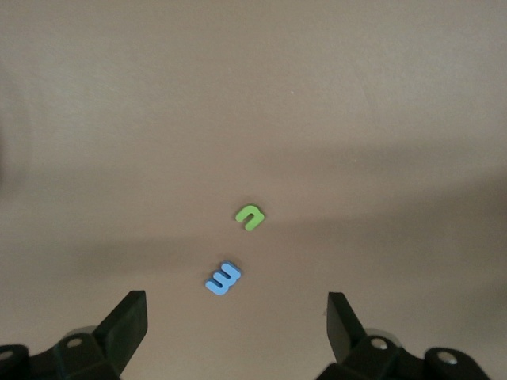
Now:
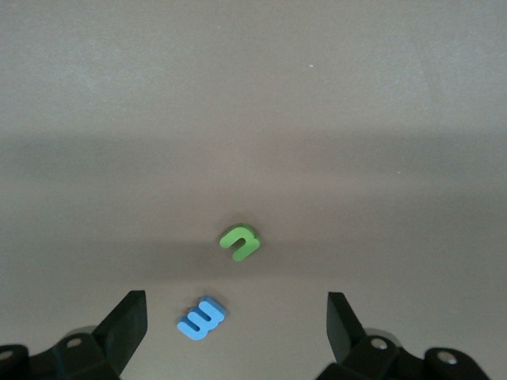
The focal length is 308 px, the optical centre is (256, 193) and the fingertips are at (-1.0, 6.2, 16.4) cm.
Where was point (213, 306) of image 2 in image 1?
[232, 267]
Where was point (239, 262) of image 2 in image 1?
[250, 231]
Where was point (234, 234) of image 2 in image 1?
[245, 211]
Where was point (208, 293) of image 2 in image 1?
[227, 258]
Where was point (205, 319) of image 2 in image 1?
[226, 277]
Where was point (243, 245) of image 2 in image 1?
[252, 218]
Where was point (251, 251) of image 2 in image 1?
[258, 222]
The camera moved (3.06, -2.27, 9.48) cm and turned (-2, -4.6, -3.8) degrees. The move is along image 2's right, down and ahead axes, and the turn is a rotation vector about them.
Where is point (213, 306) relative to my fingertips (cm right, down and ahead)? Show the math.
Same point in image 1: (232, 267)
Lens distortion: small
Corrected for the turn = (232, 267) rotated by (2, 4.6, 3.8) degrees = (252, 255)
Shift in y = 255 - 306 = -51 px
Pixels from centre = 255 - 193 = 62 px
Depth = (focal length × move down - pixels from centre × move ahead) / shift = (308 × (-2.27) - 62 × 9.48) / (-51) = (-699.16 - 587.76) / (-51) = -1286.92 / (-51) = 25.2 cm
Right of the camera = (x - centre x) × depth / focal length = (213 - 256) × 25.2 / 308 = -3.5 cm
Down from the camera = (y - centre y) × depth / focal length = (306 - 193) × 25.2 / 308 = 9.2 cm
Offset = (right, down, depth) - fingertips = (-3.5, 9.2, 25.2) - (-1.0, 6.2, 16.4) = (-2.5, 3.0, 8.8) cm
Is that point where the fingertips would close? no
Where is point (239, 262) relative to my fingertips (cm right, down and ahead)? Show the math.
Same point in image 1: (250, 231)
Lens distortion: small
Corrected for the turn = (250, 231) rotated by (2, 4.6, 3.8) degrees = (273, 221)
Shift in y = 221 - 262 = -41 px
Pixels from centre = 221 - 193 = 28 px
Depth = (focal length × move down - pixels from centre × move ahead) / shift = (308 × (-2.27) - 28 × 9.48) / (-41) = (-699.16 - 265.44) / (-41) = -964.6 / (-41) = 23.5 cm
Right of the camera = (x - centre x) × depth / focal length = (239 - 256) × 23.5 / 308 = -1.3 cm
Down from the camera = (y - centre y) × depth / focal length = (262 - 193) × 23.5 / 308 = 5.3 cm
Offset = (right, down, depth) - fingertips = (-1.3, 5.3, 23.5) - (-1.0, 6.2, 16.4) = (-0.3, -0.9, 7.1) cm
Is that point where the fingertips would close? no
